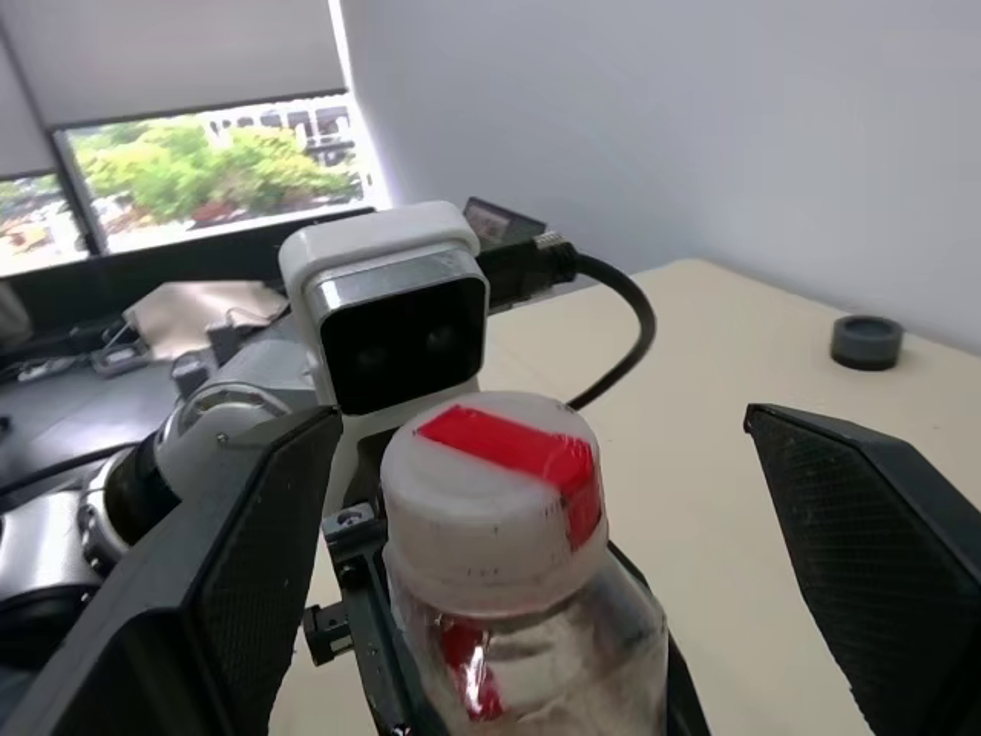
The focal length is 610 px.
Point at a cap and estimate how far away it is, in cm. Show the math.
Location: (492, 486)
Opposite edges: (386, 508), (600, 500)
Span in the image = √((600 - 386)² + (508 - 500)²) = 214 px
Physical span ≈ 3.2 cm
Depth = focal length · physical span / span in the image = 610 · 3.2 / 214 = 9.1 cm
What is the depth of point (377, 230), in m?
0.148
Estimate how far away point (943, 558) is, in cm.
6.1
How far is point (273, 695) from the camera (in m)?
0.073
